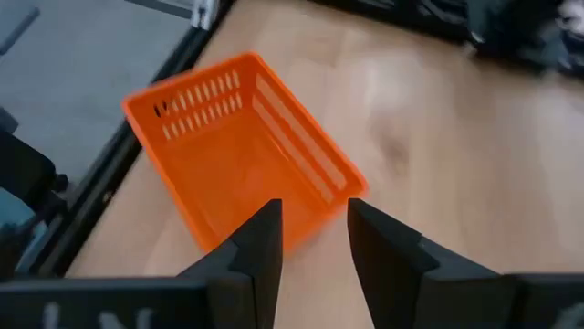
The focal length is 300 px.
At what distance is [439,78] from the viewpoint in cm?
35.8

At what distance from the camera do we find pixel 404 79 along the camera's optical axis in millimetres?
351

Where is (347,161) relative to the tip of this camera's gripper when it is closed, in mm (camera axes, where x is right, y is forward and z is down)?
(30, 100, -21)

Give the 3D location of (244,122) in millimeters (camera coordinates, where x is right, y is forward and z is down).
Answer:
(-42, 276, -40)

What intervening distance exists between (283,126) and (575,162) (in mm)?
317

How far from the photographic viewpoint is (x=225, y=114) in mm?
271

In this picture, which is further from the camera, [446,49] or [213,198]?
[446,49]

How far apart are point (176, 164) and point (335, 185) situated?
13.3 centimetres

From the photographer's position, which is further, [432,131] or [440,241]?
[432,131]

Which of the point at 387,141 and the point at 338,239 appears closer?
the point at 338,239

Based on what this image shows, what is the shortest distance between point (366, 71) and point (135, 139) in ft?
0.850

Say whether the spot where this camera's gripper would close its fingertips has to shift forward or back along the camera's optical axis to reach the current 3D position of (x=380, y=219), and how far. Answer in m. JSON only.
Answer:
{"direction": "back", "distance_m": 0.023}

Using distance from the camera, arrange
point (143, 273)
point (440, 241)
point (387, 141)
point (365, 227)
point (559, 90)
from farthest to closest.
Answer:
point (559, 90) > point (387, 141) > point (440, 241) > point (143, 273) > point (365, 227)

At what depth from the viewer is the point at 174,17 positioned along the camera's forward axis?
1.361ft

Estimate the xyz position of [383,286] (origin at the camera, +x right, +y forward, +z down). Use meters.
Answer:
(0.024, 0.077, 0.032)

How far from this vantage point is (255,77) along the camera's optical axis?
26.1cm

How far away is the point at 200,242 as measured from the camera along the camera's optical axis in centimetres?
16.9

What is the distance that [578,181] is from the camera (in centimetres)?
30.0

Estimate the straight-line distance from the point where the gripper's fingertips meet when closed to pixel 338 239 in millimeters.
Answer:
141

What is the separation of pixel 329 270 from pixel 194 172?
135mm

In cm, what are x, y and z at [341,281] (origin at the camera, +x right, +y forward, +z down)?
(4.0, 22.5, 8.9)

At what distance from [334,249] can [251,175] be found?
9.1cm

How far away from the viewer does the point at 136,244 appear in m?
0.219

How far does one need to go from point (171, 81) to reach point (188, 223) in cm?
10.9

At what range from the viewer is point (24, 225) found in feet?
0.602

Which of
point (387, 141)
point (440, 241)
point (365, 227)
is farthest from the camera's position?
point (387, 141)

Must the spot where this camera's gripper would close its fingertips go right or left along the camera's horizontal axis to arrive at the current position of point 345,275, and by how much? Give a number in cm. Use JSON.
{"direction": "right", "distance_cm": 3.2}
